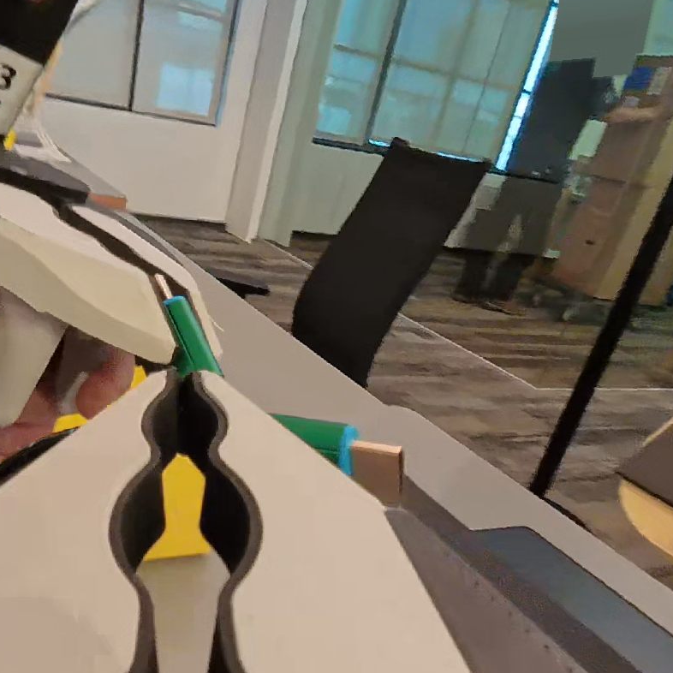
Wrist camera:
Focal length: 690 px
Measured from the camera, the point at [33, 550] is 78 millimeters away.
Measured in 3D, the distance from the point at [533, 130] to the point at [345, 509] is 5906 millimeters.
Between the point at [288, 630] and the point at [33, 550], the distance is 34 millimeters.
The distance from the camera to the point at [345, 509] is 96 millimeters.
